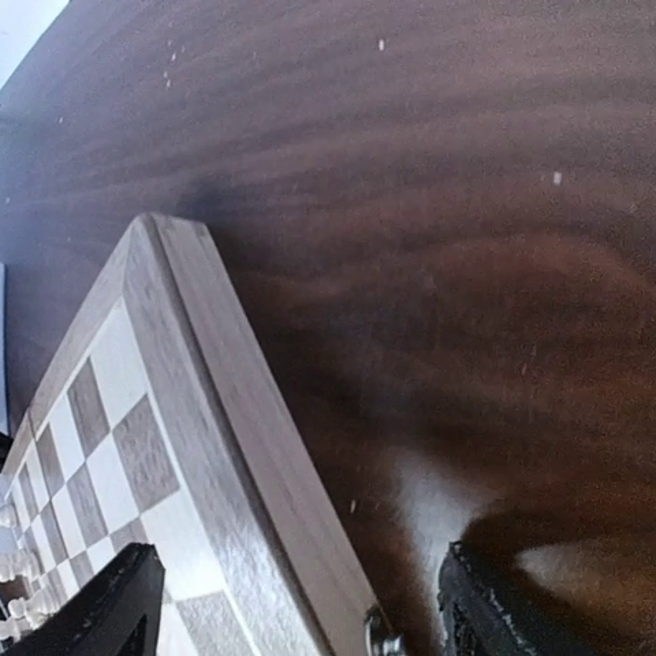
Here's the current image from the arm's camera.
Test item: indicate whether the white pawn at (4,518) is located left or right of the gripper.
Left.
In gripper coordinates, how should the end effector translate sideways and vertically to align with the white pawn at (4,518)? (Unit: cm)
It's 19.8 cm left and 13.9 cm down in the gripper's frame.
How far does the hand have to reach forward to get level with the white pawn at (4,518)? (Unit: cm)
Roughly 12.0 cm ahead of the tips.
